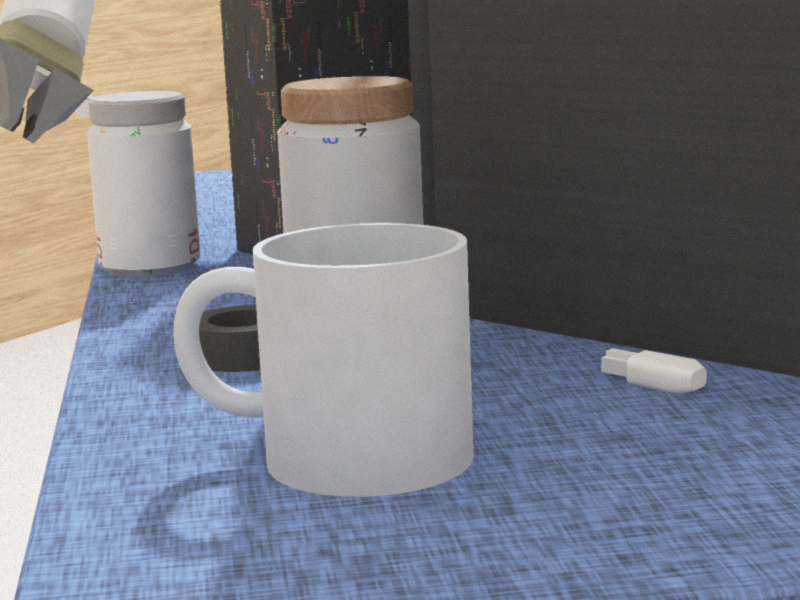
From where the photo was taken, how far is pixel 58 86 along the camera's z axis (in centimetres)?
96.8

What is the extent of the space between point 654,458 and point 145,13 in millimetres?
4411

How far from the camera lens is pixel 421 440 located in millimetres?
535

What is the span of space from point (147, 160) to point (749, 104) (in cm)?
37.8

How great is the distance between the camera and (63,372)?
409.4 cm

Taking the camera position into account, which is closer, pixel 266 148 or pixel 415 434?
pixel 415 434

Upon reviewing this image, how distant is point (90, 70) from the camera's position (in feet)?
15.088

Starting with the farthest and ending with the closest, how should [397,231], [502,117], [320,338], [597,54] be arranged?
[502,117] → [597,54] → [397,231] → [320,338]

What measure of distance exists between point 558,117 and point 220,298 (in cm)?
23.3

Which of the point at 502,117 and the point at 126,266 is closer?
the point at 502,117

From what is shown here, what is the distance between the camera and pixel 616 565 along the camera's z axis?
46.9cm

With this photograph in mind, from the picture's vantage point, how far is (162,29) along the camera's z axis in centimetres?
483.7

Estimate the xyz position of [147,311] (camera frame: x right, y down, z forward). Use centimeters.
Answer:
(-13.7, 0.6, 81.4)

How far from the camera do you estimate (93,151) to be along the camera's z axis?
884mm

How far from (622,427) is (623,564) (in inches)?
5.19

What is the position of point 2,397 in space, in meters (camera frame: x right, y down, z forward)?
(-1.031, 0.253, 3.891)

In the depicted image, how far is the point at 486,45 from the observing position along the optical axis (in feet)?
2.387
